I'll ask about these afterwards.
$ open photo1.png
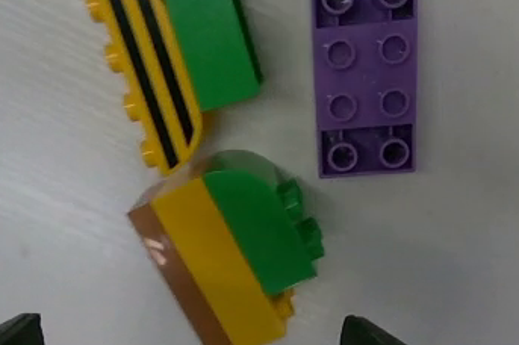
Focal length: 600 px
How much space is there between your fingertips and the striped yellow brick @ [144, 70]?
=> Measured from the fingertips, the striped yellow brick @ [144, 70] is 0.08 metres away.
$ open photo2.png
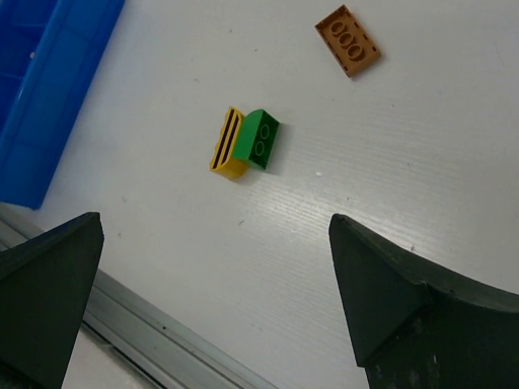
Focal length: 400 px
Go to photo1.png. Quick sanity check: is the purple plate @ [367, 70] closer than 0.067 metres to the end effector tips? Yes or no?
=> No
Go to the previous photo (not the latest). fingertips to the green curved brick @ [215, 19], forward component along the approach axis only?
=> Projected onto the approach axis, the distance from the fingertips to the green curved brick @ [215, 19] comes to 0.08 metres.
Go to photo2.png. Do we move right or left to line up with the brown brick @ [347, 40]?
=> Horizontally, the brown brick @ [347, 40] is offset from the gripper to the right.
